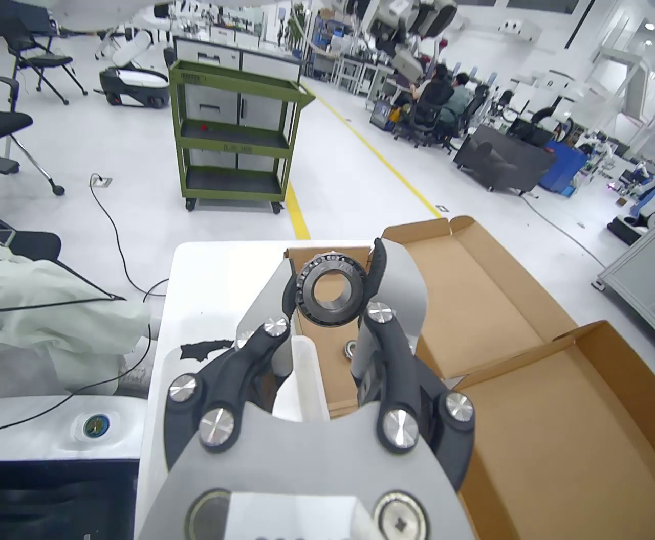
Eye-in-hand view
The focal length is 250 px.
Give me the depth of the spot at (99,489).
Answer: 0.46 metres.
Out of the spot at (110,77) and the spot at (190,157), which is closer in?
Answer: The spot at (190,157).
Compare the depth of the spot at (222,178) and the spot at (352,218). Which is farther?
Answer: The spot at (352,218).
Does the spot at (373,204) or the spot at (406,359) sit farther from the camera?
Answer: The spot at (373,204).
